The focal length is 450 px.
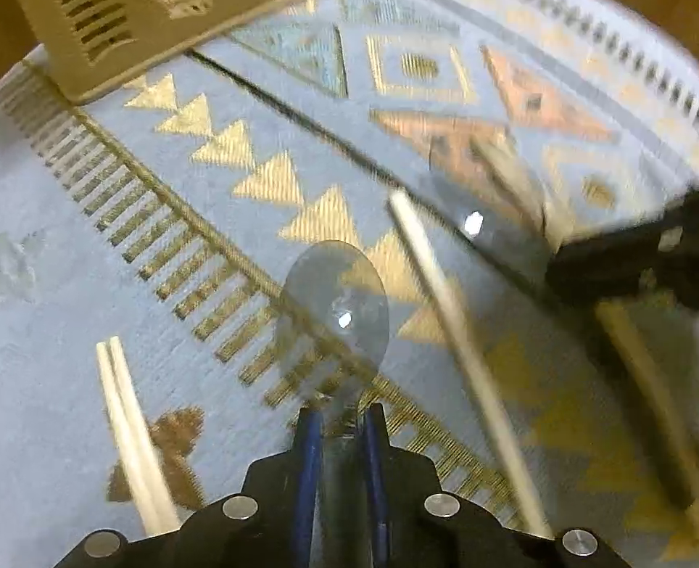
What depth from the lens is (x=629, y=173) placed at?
18.3cm

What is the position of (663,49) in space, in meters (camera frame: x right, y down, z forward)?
(0.241, -0.185, 0.245)

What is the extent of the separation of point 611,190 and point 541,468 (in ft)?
0.42

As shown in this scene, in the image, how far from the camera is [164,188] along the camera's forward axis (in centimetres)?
16.5

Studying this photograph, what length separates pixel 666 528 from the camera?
0.12 meters

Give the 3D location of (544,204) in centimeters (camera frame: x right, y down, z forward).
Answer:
(8.0, -3.4, 17.1)

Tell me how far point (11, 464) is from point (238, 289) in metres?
0.11

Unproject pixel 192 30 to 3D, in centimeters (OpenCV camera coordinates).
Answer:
(-7.9, -13.1, 19.2)

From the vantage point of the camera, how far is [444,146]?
17.9cm

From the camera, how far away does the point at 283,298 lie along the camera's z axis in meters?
0.15

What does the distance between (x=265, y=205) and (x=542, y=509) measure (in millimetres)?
146

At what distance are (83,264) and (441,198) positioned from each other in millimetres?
142

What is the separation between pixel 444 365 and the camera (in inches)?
5.61

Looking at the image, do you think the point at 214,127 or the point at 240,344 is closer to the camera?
the point at 240,344

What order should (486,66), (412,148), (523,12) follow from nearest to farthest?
(412,148), (486,66), (523,12)

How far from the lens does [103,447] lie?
0.12 meters

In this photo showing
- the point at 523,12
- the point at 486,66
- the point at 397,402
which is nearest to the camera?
the point at 397,402

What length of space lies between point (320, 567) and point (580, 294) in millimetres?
120

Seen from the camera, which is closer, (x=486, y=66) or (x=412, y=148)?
(x=412, y=148)

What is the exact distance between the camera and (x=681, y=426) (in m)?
0.14

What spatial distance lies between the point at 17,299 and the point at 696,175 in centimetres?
33.8

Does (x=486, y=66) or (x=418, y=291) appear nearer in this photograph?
(x=418, y=291)

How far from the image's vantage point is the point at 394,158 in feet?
0.57
